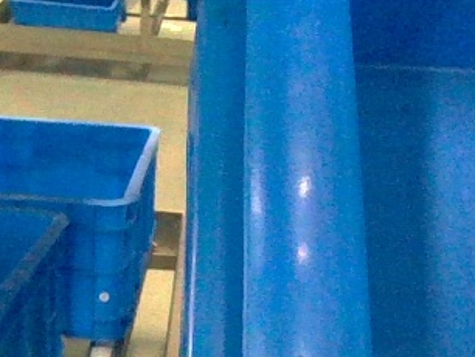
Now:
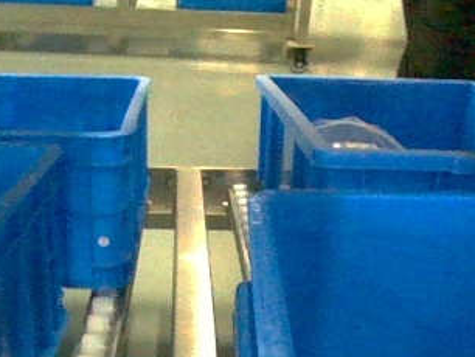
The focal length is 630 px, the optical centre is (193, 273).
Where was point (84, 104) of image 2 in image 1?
[97, 150]
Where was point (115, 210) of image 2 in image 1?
[116, 269]
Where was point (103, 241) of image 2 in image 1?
[104, 296]
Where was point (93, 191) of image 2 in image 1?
[96, 252]
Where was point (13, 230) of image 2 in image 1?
[17, 304]
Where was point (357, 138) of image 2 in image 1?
hidden
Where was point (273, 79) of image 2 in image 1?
hidden
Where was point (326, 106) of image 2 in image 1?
hidden
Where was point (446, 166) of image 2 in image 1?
hidden
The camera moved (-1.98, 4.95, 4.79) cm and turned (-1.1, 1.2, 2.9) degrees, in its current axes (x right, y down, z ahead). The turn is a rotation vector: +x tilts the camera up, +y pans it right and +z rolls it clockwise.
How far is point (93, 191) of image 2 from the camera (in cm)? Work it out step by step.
Match in image 1: (96, 252)
Lens distortion: small
Corrected for the turn = (96, 252) rotated by (1.1, -1.2, -2.9) degrees = (81, 245)
Shift in y = 245 − 191 = 54 px
Pixels from centre = 245 − 273 = -28 px
Depth = (focal length × move down − pixels from centre × move ahead) ÷ shift = (630 × 4.95 − (-28) × 4.79) ÷ 54 = (3118.5 − (-134.12)) ÷ 54 = 3252.62 ÷ 54 = 60.2 cm
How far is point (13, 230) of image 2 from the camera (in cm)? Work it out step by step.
Match in image 1: (17, 304)
Lens distortion: small
Corrected for the turn = (17, 304) rotated by (1.1, -1.2, -2.9) degrees = (4, 301)
Shift in y = 301 − 230 = 71 px
Pixels from centre = 301 − 273 = 28 px
Depth = (focal length × move down − pixels from centre × move ahead) ÷ shift = (630 × 4.95 − 28 × 4.79) ÷ 71 = (3118.5 − 134.12) ÷ 71 = 2984.38 ÷ 71 = 42.0 cm
